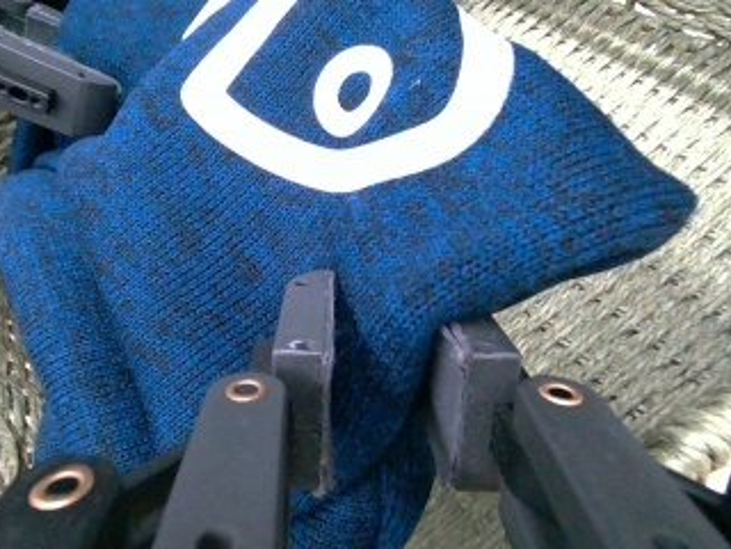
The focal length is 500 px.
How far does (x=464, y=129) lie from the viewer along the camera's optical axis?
0.091 m

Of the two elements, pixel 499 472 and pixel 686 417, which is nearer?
pixel 499 472

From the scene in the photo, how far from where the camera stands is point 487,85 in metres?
0.092

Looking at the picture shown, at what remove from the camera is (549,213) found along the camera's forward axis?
0.079m

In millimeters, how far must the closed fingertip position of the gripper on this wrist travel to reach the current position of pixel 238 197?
38

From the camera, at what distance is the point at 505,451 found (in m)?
0.071

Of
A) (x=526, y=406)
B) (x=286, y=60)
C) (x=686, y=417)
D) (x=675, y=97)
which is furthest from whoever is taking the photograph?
(x=675, y=97)

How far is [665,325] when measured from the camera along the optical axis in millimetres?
203

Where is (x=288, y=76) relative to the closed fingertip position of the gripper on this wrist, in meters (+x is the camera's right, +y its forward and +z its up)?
(-0.018, 0.007, 0.055)

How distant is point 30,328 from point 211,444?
79 millimetres

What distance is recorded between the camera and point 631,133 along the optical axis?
0.250m

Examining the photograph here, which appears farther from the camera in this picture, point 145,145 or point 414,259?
point 145,145

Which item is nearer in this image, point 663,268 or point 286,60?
point 286,60

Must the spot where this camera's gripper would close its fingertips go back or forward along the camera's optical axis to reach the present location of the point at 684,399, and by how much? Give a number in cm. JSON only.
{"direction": "forward", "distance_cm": 7.6}

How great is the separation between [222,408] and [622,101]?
267 millimetres

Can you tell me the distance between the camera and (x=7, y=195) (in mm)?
141

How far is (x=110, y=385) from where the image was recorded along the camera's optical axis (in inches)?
4.10

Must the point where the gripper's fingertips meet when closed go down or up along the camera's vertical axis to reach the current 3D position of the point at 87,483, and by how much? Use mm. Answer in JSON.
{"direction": "down", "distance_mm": 17}

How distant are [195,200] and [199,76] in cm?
3.8

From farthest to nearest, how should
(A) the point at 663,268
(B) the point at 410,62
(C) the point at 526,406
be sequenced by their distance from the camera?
1. (A) the point at 663,268
2. (B) the point at 410,62
3. (C) the point at 526,406

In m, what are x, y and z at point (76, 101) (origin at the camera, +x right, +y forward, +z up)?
(-0.096, 0.156, 0.057)

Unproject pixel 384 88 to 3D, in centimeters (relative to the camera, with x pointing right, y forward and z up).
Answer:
(0.4, 10.3, 3.9)

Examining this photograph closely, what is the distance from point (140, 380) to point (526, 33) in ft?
0.963

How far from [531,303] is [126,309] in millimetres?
166

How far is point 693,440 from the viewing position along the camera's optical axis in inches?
6.70

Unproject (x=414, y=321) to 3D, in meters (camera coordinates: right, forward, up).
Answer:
(0.008, 0.083, -0.008)
